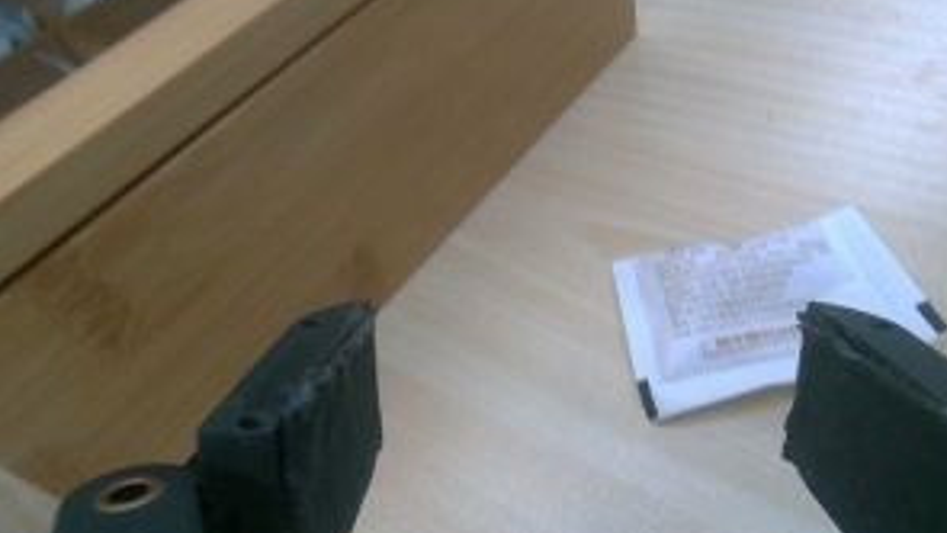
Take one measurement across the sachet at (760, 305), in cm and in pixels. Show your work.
Real size ~ 7.2 cm
Edges: (627, 345), (901, 263)
Size in the image = sqrt((901 - 627)**2 + (345 - 263)**2) = 286 px
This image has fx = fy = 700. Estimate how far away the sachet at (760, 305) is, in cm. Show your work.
Distance = focal length * real size / size in the image = 700 * 7.2 / 286 = 17.6 cm
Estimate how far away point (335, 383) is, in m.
0.080
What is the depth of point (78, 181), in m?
0.121
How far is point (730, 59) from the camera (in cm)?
24.3
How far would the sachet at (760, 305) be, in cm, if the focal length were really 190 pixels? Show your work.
Distance = focal length * real size / size in the image = 190 * 7.2 / 286 = 4.8 cm
